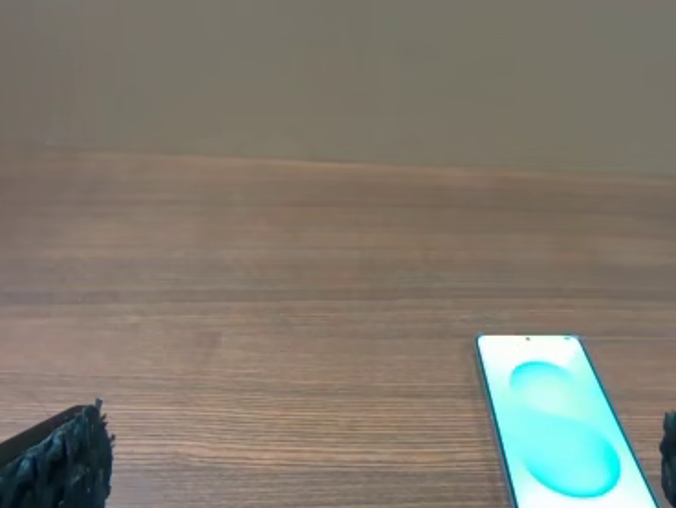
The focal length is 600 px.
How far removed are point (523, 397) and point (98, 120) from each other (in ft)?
1.62

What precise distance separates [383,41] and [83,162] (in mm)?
320

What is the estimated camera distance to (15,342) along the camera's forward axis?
38.4cm

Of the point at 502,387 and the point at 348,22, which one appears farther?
the point at 348,22

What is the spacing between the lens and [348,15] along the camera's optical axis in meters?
0.54

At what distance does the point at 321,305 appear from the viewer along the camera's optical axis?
418 mm

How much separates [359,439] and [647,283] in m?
0.27

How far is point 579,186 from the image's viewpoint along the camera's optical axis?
0.59 m

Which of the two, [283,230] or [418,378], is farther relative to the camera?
[283,230]

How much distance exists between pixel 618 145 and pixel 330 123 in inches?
11.96

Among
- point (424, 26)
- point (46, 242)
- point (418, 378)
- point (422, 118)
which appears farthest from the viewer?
point (422, 118)

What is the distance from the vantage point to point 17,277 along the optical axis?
1.450 feet

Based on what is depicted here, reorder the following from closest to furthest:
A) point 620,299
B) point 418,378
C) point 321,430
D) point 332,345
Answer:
1. point 321,430
2. point 418,378
3. point 332,345
4. point 620,299

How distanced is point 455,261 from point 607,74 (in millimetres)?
270

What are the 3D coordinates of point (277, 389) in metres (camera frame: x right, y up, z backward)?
(-0.033, -0.077, -0.349)

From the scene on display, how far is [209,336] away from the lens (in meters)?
0.39

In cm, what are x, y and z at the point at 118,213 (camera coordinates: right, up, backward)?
(-18.5, 3.5, -52.6)

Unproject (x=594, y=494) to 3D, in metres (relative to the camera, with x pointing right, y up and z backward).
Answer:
(0.124, -0.116, -0.280)

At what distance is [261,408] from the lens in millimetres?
337

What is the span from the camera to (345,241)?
492mm

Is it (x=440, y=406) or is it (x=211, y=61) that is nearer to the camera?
(x=440, y=406)

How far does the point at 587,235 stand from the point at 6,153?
1.887 ft

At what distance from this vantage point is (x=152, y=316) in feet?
1.33
